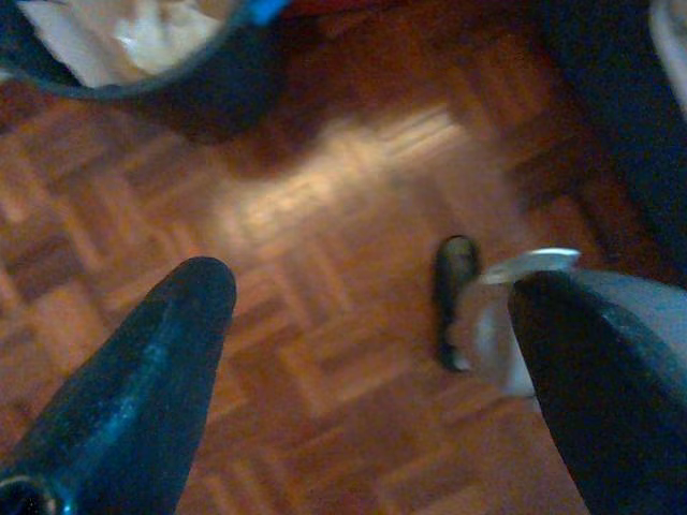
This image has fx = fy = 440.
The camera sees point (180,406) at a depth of 69 millimetres.
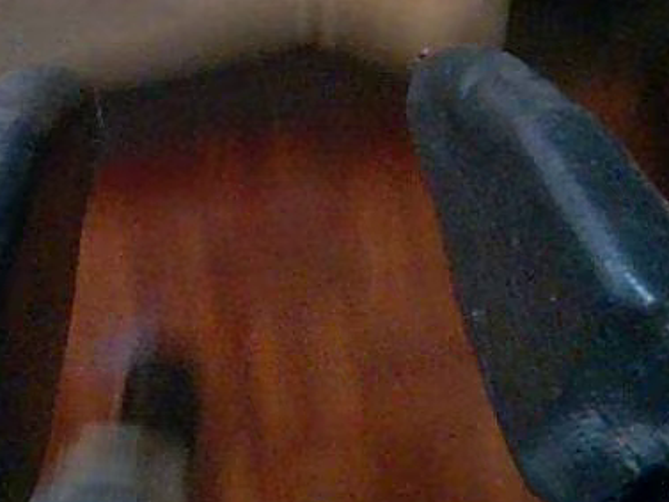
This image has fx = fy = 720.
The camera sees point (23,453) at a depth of 68 millimetres.
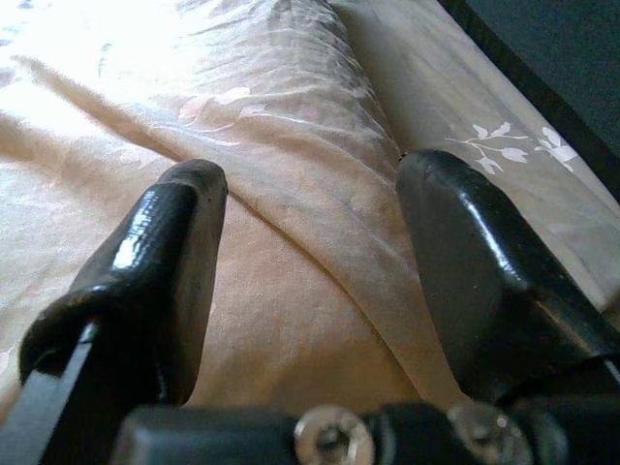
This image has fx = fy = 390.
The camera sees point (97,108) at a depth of 217 millimetres.
